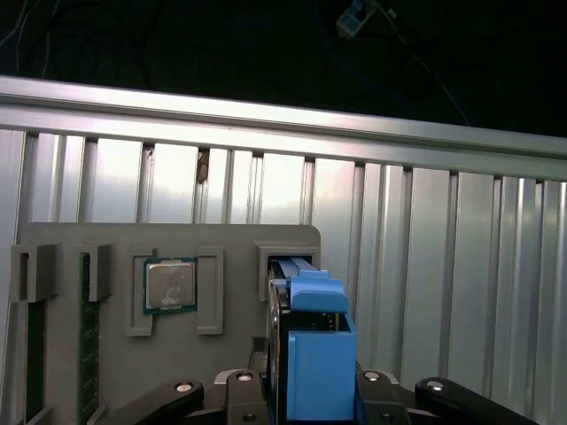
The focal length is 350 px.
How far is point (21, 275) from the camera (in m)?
0.213
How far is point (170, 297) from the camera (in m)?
0.238
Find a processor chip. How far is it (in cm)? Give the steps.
Position in the image: (168, 276)
Edge pixels: (169, 258), (169, 312)
Size in pixels = 312 - 258 = 54 px
Physical size ≈ 3.7 cm
Distance = focal length * physical size / size in pixels = 350 * 3.7 / 54 = 24.0 cm
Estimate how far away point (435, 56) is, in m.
1.170
